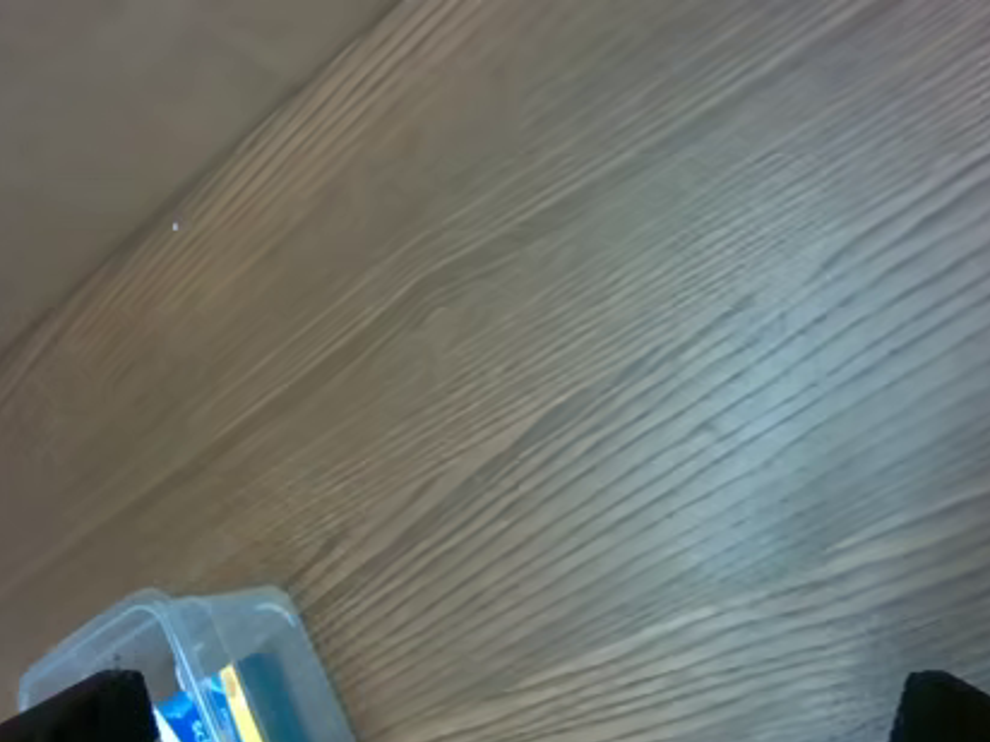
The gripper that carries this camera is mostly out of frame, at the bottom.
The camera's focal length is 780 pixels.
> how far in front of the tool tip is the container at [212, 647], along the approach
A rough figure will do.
26 cm in the pointing direction.
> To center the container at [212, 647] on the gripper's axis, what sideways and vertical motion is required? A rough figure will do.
The gripper should go 16 cm left and 21 cm down.
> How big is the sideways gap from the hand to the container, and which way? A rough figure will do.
About 16 cm left.
